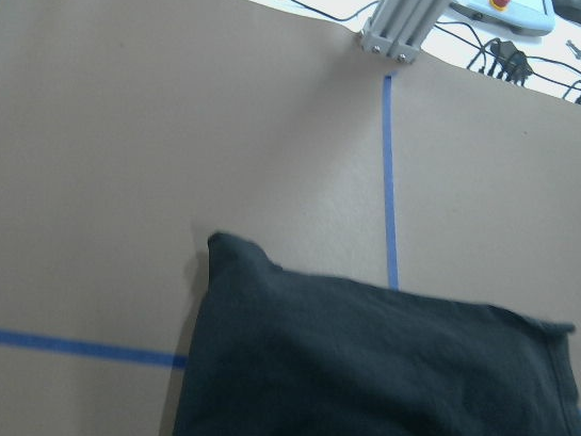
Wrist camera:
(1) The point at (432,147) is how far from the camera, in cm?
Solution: 53.9
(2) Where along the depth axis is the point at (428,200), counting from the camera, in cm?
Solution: 50.2
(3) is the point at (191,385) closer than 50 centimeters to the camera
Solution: Yes
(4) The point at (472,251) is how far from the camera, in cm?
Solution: 48.9
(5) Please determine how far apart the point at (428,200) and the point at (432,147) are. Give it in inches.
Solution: 2.8
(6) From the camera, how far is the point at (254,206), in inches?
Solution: 17.4
